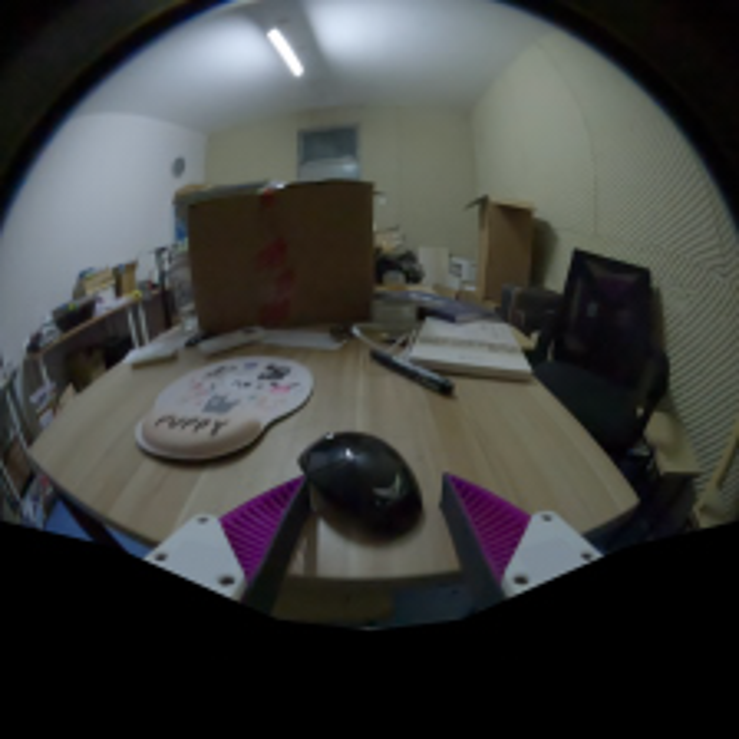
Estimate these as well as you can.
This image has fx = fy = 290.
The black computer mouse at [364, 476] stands 37 mm high.
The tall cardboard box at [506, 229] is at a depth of 1784 mm.
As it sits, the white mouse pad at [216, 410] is 22 mm tall.
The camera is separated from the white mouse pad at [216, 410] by 299 mm.
